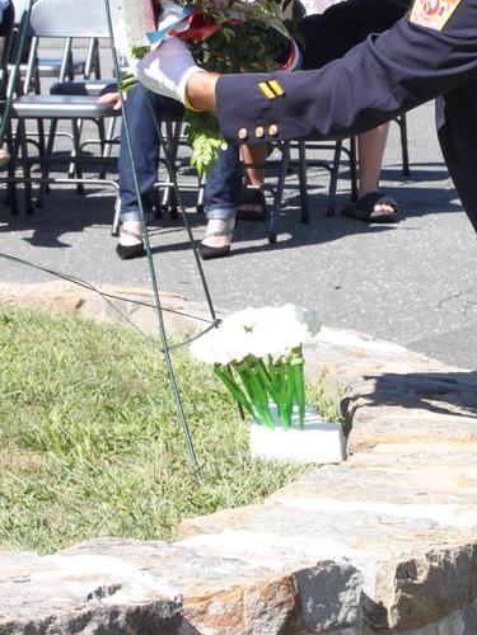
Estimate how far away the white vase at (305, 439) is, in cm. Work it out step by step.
Opposite edges: (249, 437), (344, 437)
Real size ≈ 19.8 cm
Apparent size = 344 - 249 = 95 px
Focal length ≈ 1610 px
Depth = focal length · real size / apparent size = 1610 · 19.8 / 95 = 335.6 cm
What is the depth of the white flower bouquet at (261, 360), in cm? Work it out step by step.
Opposite edges: (191, 343), (309, 343)
Real size ≈ 24.6 cm
Apparent size = 309 - 191 = 118 px
Depth = focal length · real size / apparent size = 1610 · 24.6 / 118 = 335.6 cm
